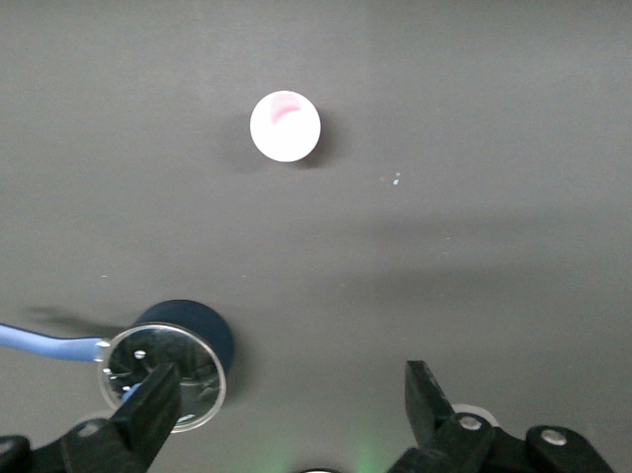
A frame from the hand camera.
1. Depth to the pink cup at (285, 125), please. Reply in plain English.
Looking through the camera, the pink cup at (285, 125) is about 50.0 centimetres away.
2. Is distance camera to the point at (252, 180) smaller than 80 centimetres?
Yep
3. Check the photo: how much farther is the point at (607, 456) than the point at (218, 80)? Reply in plain English.
Relative to the point at (218, 80), the point at (607, 456) is further back by 13.9 centimetres.
